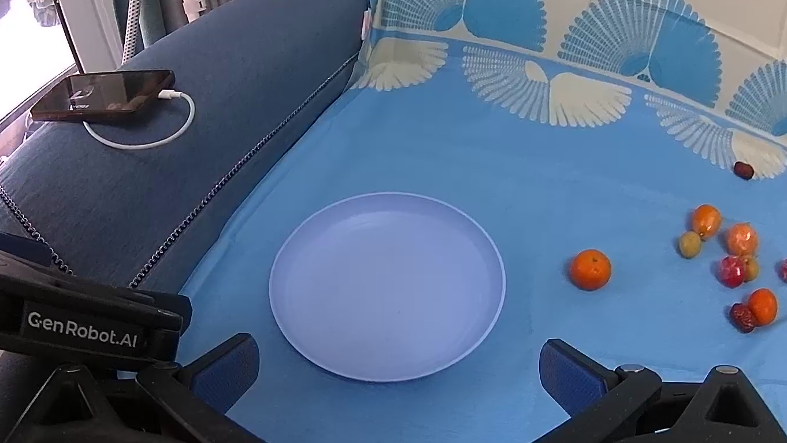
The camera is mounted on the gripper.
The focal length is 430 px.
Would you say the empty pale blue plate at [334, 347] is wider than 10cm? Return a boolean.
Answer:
true
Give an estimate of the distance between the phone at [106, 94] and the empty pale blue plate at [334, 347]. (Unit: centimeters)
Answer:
32cm
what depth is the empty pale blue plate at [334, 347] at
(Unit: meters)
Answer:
0.34m
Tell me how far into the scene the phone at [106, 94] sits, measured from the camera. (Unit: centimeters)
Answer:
33cm
